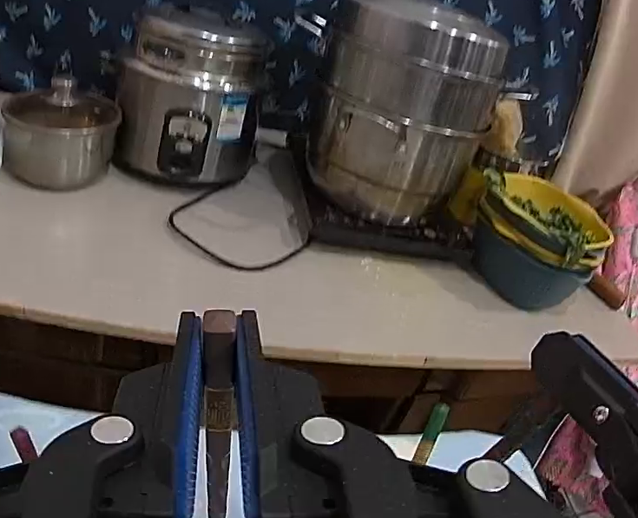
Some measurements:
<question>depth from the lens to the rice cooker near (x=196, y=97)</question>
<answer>I'd say 28.7 inches.</answer>
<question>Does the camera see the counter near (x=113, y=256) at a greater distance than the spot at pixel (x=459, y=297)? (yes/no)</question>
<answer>No.</answer>
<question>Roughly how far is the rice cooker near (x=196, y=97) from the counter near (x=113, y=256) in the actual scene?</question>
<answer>Somewhere around 10.4 inches.</answer>
